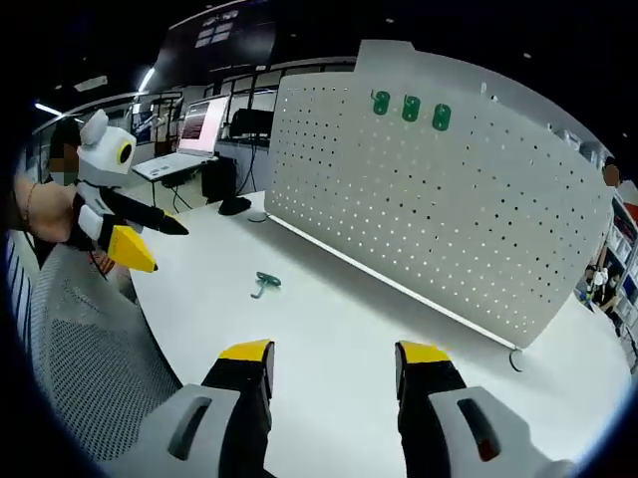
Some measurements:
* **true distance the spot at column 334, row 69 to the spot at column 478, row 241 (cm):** 407.2
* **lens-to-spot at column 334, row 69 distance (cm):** 282.6
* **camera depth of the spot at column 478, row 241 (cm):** 27.4
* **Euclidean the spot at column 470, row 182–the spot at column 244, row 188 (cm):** 255.4
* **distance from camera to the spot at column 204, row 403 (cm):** 4.7
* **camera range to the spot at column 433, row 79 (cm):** 22.2
